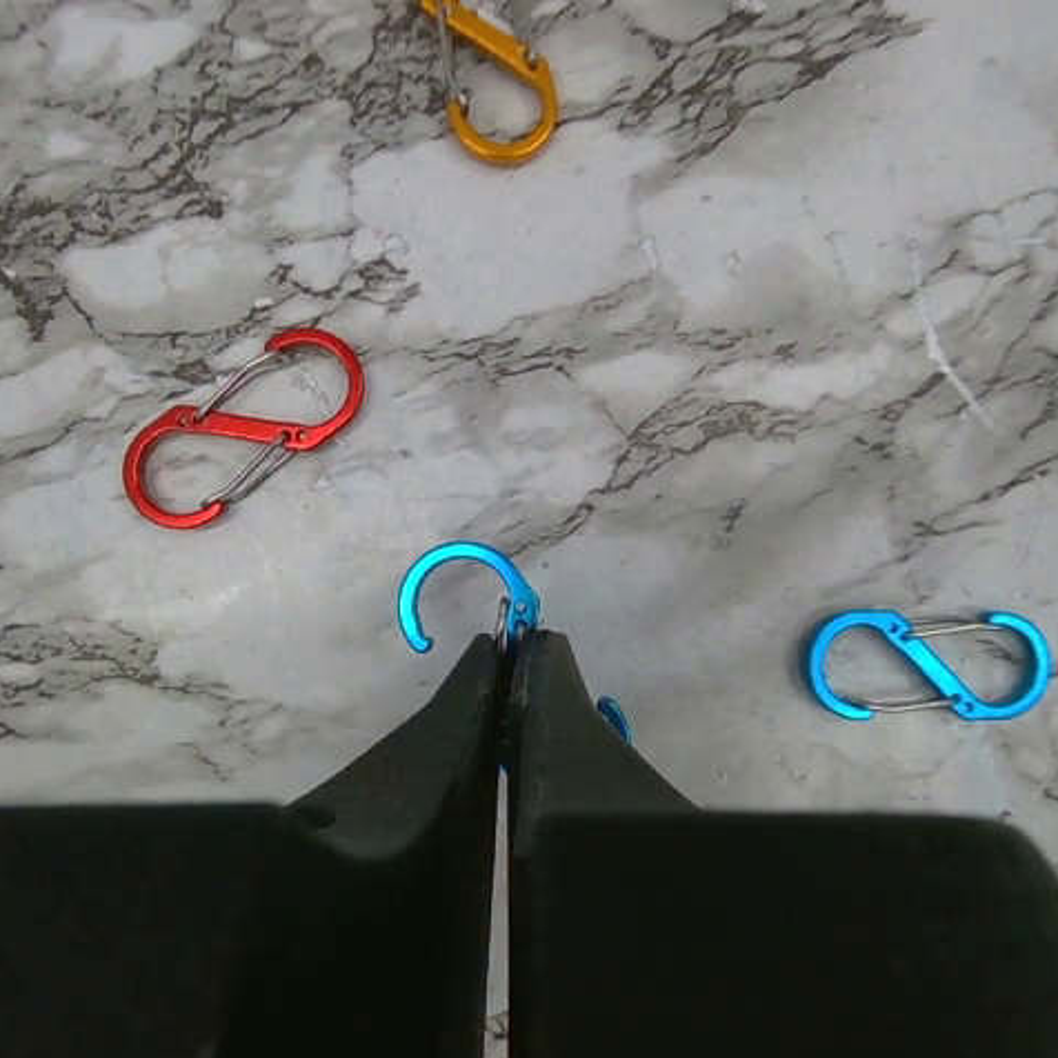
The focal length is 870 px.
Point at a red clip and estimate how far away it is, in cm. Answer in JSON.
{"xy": [285, 438], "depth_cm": 16.7}
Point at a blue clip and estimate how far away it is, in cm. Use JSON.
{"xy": [907, 634], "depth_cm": 17.5}
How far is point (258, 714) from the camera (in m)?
0.17
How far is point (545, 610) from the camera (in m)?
0.18
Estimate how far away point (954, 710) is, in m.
0.18
